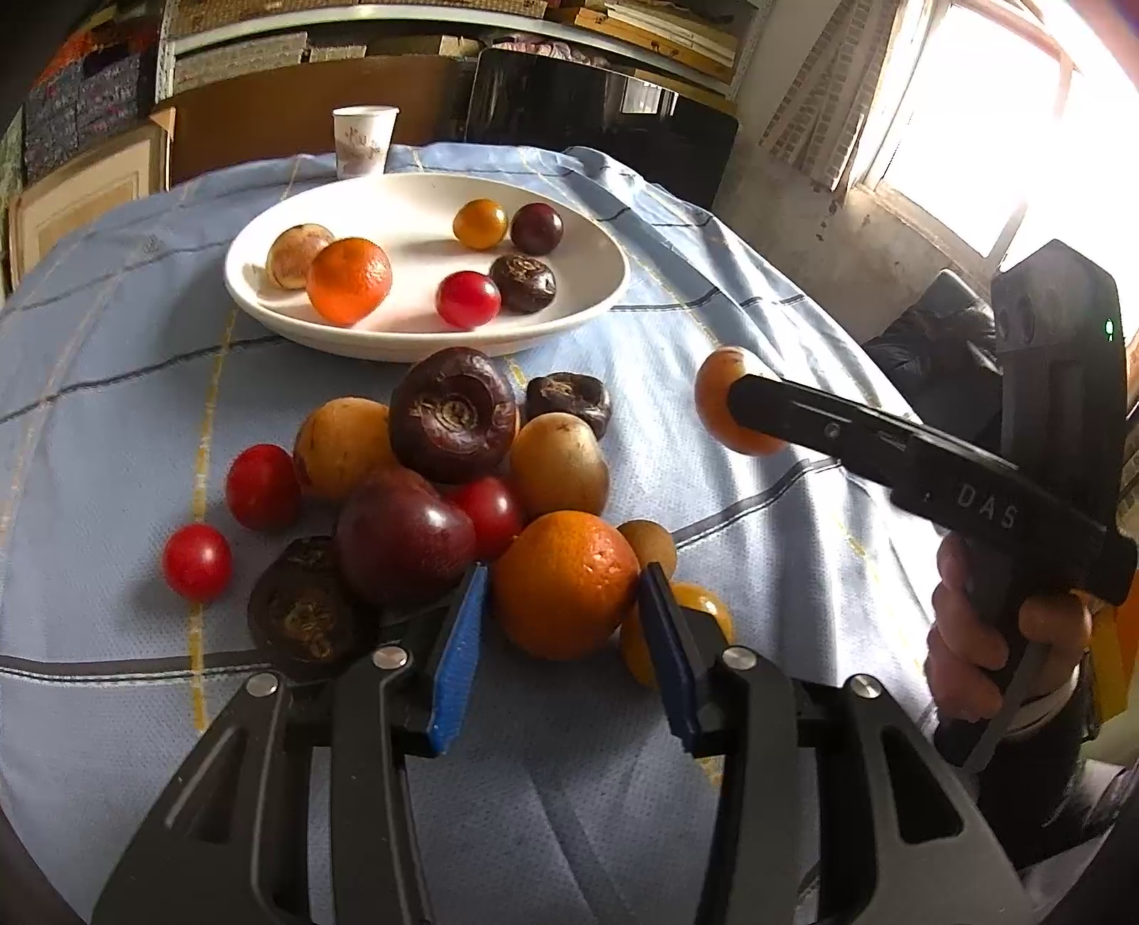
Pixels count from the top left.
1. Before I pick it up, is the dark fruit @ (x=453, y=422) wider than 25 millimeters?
yes
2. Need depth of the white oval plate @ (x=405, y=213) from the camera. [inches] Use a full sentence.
The white oval plate @ (x=405, y=213) is at a depth of 11.6 inches.
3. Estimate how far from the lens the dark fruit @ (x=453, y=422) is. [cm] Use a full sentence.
From the lens, the dark fruit @ (x=453, y=422) is about 12.2 centimeters away.
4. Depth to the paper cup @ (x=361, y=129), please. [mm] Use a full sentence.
The paper cup @ (x=361, y=129) is at a depth of 311 millimeters.
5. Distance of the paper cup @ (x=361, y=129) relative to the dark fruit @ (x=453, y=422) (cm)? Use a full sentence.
Taking depth into account, the dark fruit @ (x=453, y=422) and the paper cup @ (x=361, y=129) are 42.1 centimeters apart.
